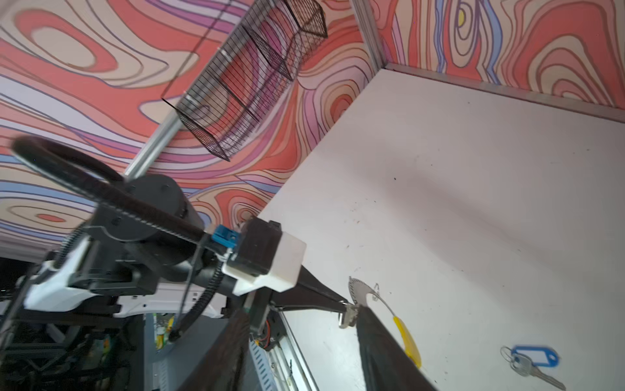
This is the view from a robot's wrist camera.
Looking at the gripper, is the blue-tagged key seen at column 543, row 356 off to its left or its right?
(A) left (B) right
B

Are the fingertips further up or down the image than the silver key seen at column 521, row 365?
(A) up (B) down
A

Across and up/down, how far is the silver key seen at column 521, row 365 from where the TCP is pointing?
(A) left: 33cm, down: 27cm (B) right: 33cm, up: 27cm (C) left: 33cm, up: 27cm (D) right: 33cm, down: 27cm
D

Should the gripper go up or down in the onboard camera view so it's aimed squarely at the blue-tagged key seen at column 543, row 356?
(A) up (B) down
B

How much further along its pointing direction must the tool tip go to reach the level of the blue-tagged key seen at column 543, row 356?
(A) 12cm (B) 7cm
A

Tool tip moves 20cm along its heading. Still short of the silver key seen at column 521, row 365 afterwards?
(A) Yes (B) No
B

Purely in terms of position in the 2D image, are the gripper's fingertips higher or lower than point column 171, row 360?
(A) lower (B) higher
B

